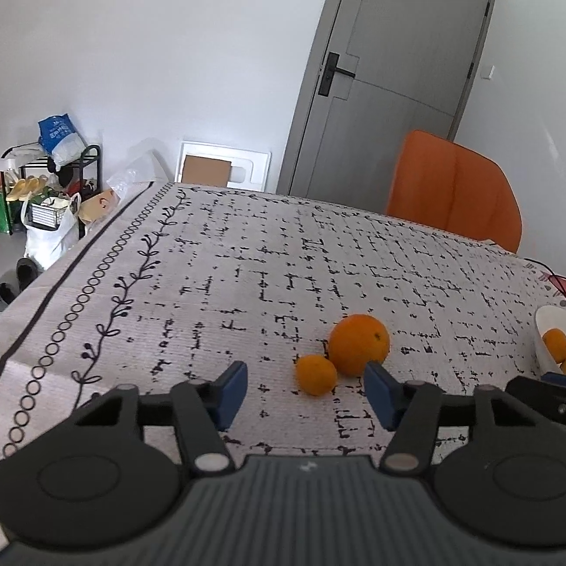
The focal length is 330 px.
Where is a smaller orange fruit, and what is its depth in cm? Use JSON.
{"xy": [316, 376], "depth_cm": 18.8}
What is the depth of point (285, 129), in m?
1.469
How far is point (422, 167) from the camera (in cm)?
68.8
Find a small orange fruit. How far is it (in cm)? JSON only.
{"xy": [556, 341], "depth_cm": 25.9}
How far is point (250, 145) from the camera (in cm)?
149.8
